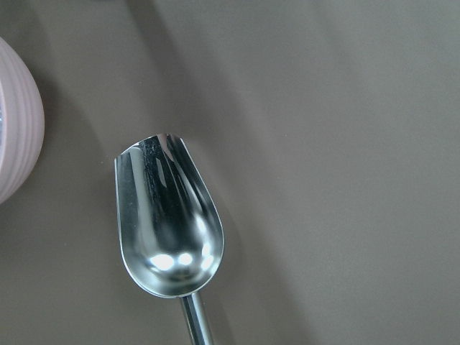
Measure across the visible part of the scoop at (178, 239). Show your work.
Actual size ~ 9.6 cm
Edges: (120, 247), (223, 234)
Apparent size = sqrt((223 - 120)**2 + (247 - 234)**2) = 104 px
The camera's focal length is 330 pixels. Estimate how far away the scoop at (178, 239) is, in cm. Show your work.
Distance from the camera = focal length * actual size / apparent size = 330 * 9.6 / 104 = 30.5 cm
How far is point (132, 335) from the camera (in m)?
0.354
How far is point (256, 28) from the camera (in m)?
0.296
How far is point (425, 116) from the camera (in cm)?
28.4
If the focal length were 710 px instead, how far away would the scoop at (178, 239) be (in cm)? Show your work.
Distance from the camera = focal length * actual size / apparent size = 710 * 9.6 / 104 = 65.5 cm
